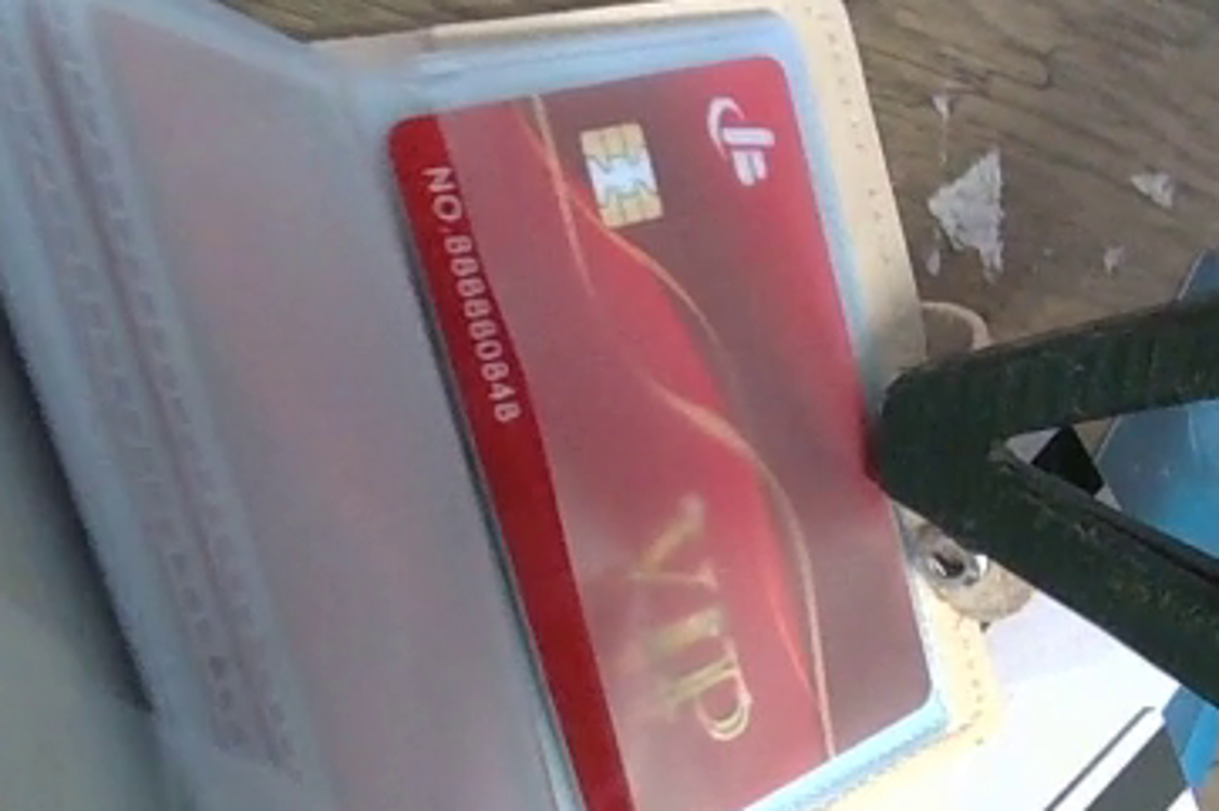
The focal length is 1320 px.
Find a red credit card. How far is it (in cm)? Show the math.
Location: (621, 240)
Opposite edges: (582, 89), (766, 795)
Size in pixels = sqrt((766 - 582)^2 + (795 - 89)^2) = 730 px
Real size: about 8.5 cm
Distance from the camera = focal length * real size / size in pixels = 1320 * 8.5 / 730 = 15.4 cm
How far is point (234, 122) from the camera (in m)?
0.10
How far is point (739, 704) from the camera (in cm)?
15.8
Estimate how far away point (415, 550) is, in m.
0.12
